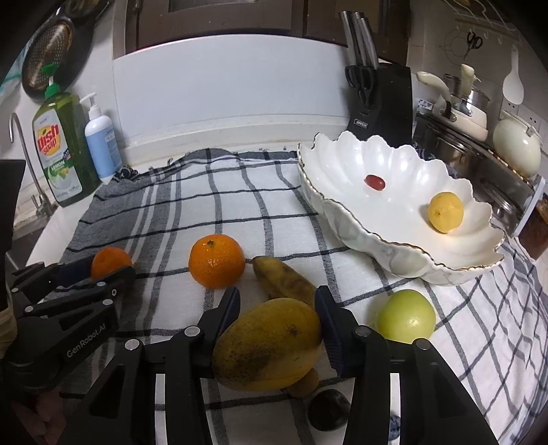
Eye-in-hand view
In the actual world, pixel [358, 197] is how far from pixel [171, 366]? Tell me briefly.
Answer: Approximately 28.5 cm.
Find the distance between pixel [222, 163] and pixel [352, 237]. Tell me briefly.
Answer: roughly 26.2 cm
How far from pixel [157, 144] is pixel [104, 262]? Tell me briefly.
Answer: ~32.2 cm
Which lies at a shorter distance from the camera: pixel [222, 309] or pixel [222, 163]? Tell me briefly.
Answer: Pixel [222, 309] is nearer.
am i right that pixel [104, 262] is further from camera than pixel [157, 144]
Answer yes or no.
Answer: No.
I'd like the distance from the camera to pixel [171, 366]. Tell me briefly.
Answer: It's 5.2 cm away.
